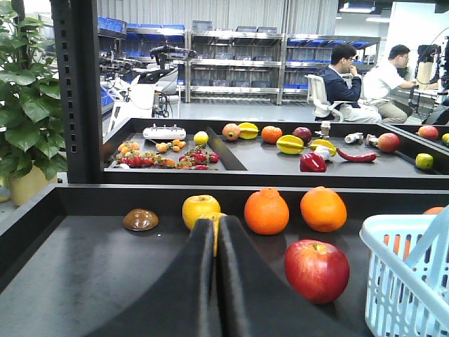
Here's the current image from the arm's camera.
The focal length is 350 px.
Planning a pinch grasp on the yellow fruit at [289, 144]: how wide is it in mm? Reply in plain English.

Approximately 102mm.

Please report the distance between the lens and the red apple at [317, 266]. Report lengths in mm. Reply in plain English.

About 517mm.

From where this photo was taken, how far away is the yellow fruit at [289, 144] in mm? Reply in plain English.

It's 1337mm away.

